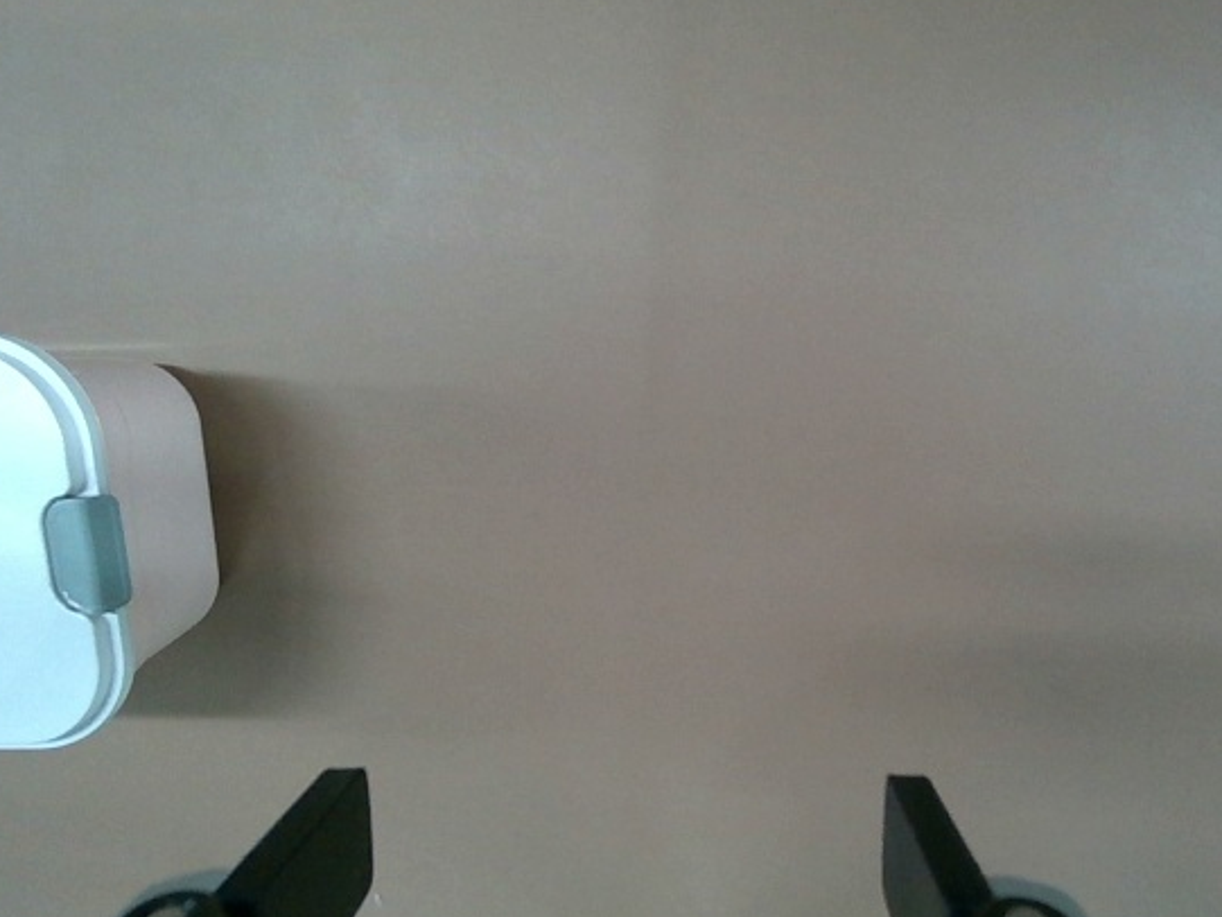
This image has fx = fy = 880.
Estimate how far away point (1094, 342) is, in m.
0.562
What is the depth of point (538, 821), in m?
0.651
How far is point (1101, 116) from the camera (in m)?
0.537
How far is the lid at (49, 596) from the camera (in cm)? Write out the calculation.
True span ≈ 22.0 cm
Opposite edges: (49, 357), (49, 746)
Apparent span = 746 − 357 = 389 px
Distance from the camera = focal length × true span ÷ apparent span = 880 × 22.0 ÷ 389 = 49.8 cm
